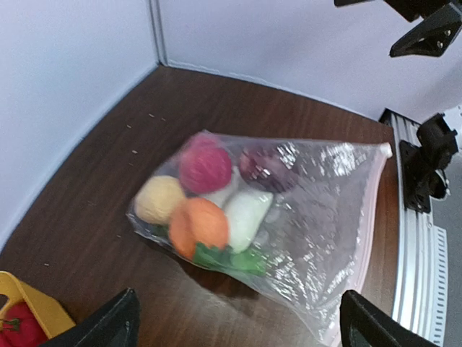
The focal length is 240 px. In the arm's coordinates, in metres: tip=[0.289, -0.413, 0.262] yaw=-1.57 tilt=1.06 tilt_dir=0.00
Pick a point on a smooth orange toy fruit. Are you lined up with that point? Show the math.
Smooth orange toy fruit: pixel (198, 220)
Where the gripper would land, going straight down: (237, 327)
Offset right in the image ≈ -0.046 m
Offset up in the image ≈ 0.113 m
Image right, in the arm's axes = (cos(yaw), sin(yaw)) = (cos(-1.57), sin(-1.57)) = (0.001, -1.000)
Image up, in the arm's axes = (-sin(yaw), cos(yaw)) = (1.000, 0.001)
Move = offset right × image right + offset up × image up = -0.046 × (0.001, -1.000) + 0.113 × (1.000, 0.001) = (0.113, 0.046) m
New position = tip + move = (0.289, -0.413) + (0.113, 0.046) = (0.402, -0.367) m
Distance to move = √(0.113² + 0.046²) = 0.122 m
Lined up (within 0.02 m)? 0.122 ≥ 0.02, so no
